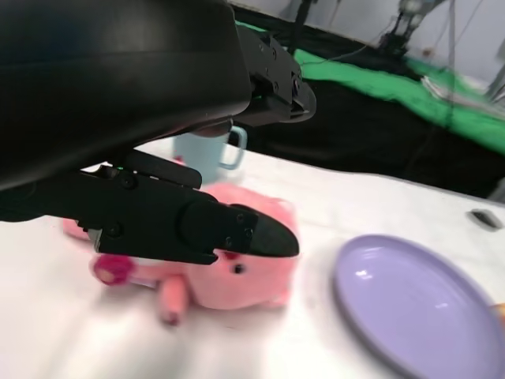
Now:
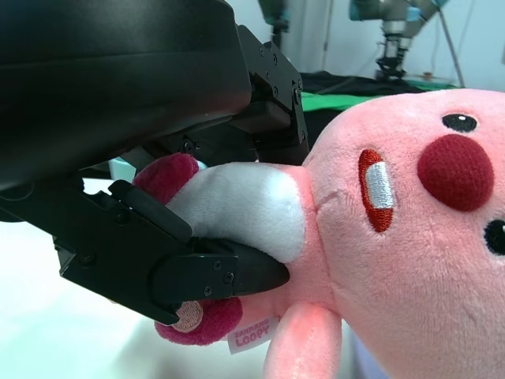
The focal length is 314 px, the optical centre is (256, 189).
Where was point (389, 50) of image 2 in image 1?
[399, 27]
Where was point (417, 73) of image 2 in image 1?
[418, 50]
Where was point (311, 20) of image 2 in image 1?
out of view
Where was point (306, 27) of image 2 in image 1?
out of view
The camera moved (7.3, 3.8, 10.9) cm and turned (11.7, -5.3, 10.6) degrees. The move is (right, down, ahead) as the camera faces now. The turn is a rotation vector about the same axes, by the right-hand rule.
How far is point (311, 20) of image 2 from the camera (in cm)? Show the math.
In image 1: out of view, so can't triangulate
Depth by eye ≈ 157.1 cm
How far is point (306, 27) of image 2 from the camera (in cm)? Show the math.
In image 1: out of view, so can't triangulate
Depth by eye ≈ 158.2 cm
